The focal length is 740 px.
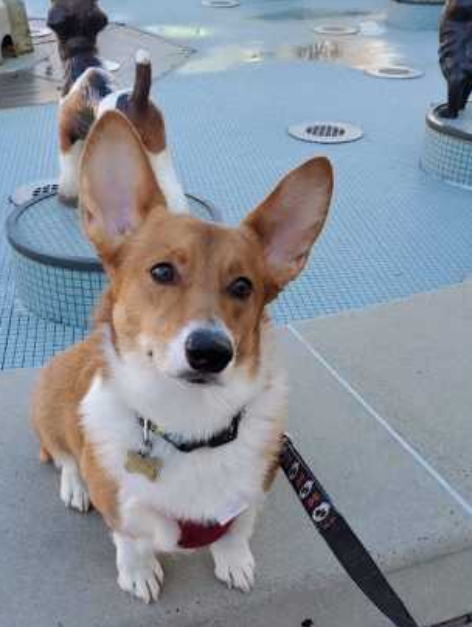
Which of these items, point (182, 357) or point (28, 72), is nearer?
point (182, 357)

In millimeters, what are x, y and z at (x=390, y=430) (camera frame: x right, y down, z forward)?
(474, 361, 2266)

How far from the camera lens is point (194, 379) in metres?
1.42

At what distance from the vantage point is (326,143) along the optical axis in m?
6.63

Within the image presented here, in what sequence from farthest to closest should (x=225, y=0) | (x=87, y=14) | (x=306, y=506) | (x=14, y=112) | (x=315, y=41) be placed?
1. (x=225, y=0)
2. (x=315, y=41)
3. (x=14, y=112)
4. (x=87, y=14)
5. (x=306, y=506)

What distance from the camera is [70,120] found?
14.0ft

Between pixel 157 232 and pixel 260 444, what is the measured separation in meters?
0.52

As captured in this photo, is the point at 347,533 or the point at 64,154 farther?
the point at 64,154

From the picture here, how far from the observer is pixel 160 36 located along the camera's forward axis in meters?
10.0

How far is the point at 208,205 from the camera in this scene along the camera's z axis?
4.14 metres

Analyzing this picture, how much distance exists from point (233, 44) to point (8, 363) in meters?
7.17

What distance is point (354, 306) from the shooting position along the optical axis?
14.1ft

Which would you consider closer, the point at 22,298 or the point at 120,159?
the point at 120,159

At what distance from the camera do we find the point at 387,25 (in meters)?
11.0

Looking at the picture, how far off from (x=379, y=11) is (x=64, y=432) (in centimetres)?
1154

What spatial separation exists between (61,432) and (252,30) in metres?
9.57

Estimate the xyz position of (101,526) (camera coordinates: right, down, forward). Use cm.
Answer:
(-35, 55, 188)

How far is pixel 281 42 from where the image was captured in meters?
9.88

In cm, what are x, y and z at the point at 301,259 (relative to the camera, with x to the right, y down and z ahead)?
(15, -12, 173)

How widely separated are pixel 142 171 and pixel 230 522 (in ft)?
2.65

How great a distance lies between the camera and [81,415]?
171cm

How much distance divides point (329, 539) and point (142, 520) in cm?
41

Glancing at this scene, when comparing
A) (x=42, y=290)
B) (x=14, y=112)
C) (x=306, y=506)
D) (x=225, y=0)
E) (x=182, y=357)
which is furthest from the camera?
(x=225, y=0)
